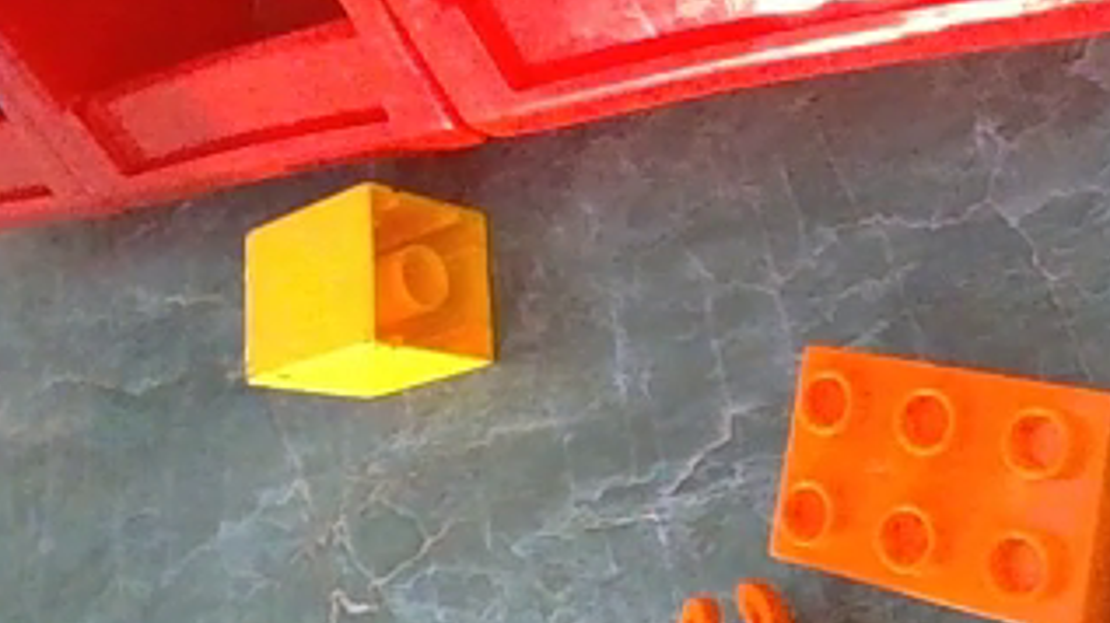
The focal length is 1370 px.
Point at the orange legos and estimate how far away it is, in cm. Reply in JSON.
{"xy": [961, 491], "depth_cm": 18.4}
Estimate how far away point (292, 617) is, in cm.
29.6
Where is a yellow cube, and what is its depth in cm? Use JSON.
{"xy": [369, 292], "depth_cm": 25.2}
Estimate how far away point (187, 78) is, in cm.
28.0
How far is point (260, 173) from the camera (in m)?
0.286
